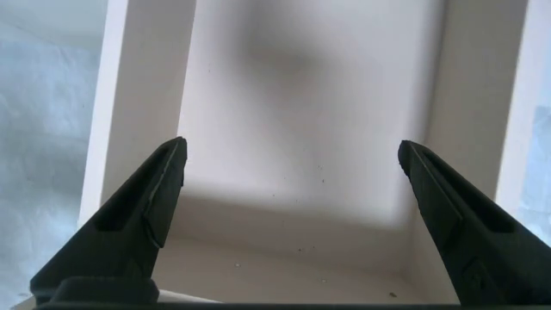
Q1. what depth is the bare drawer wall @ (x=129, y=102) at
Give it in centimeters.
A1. 27.8

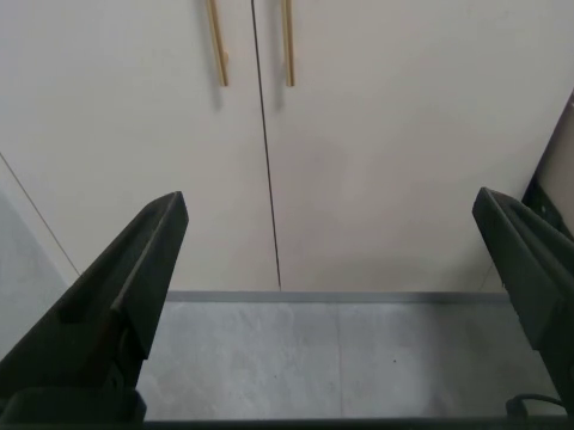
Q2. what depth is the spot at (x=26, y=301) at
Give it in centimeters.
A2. 71.0

